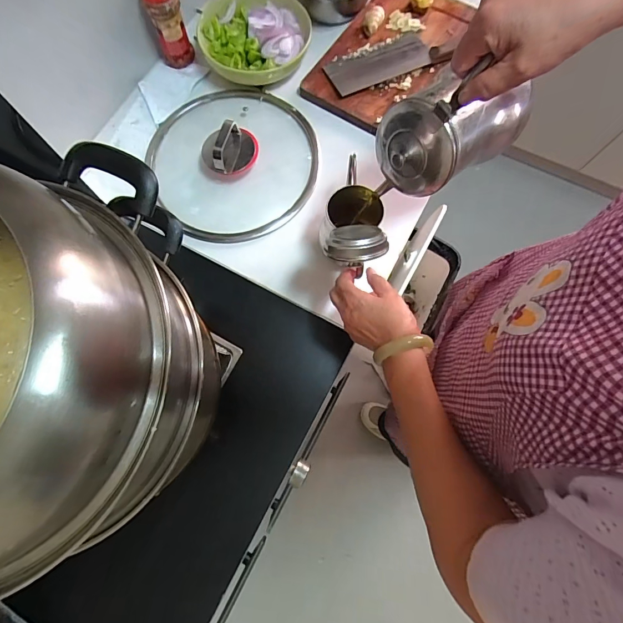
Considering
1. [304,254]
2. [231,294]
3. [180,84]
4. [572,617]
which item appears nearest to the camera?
[572,617]

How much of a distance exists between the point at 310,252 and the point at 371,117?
27.6 centimetres

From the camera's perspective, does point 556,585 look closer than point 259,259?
Yes

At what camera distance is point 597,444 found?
20.1 cm

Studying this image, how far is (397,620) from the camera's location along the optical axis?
1185mm

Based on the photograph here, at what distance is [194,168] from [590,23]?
57.7 centimetres

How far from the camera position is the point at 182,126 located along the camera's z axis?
68.1 centimetres

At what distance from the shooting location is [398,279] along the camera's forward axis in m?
0.615

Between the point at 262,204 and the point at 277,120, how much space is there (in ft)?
0.542

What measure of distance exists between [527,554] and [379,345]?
0.238 meters

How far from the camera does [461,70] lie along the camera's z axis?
339 millimetres

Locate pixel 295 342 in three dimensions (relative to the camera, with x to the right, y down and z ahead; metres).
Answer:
(-0.027, 0.047, 0.573)

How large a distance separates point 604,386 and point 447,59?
70.6cm

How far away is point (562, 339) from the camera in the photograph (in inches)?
9.19

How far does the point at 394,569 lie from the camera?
123.0cm

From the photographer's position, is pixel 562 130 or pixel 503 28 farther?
pixel 562 130

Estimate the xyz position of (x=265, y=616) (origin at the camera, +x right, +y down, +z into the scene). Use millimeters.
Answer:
(-143, 923, 1125)

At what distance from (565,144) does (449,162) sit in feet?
4.640

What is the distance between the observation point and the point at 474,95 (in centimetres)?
34.1

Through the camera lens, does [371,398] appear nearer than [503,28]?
No

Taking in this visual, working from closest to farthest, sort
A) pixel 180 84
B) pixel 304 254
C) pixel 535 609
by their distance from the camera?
pixel 535 609 → pixel 304 254 → pixel 180 84

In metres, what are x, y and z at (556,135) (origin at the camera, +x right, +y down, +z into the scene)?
(0.903, -0.653, 1.423)

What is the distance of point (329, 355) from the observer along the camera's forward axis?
0.565 meters
